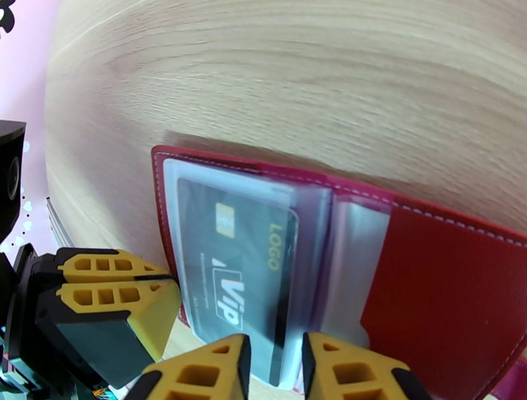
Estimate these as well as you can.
If this photo were rotated a quarter turn anticlockwise, which part would the red cover located at x=445, y=311 end up in, bottom or top?
(A) top (B) bottom
(A) top
If the robot shifts sideways to the camera's right, does it go toward or away from the red cover located at x=445, y=311?
(A) toward (B) away from
(A) toward
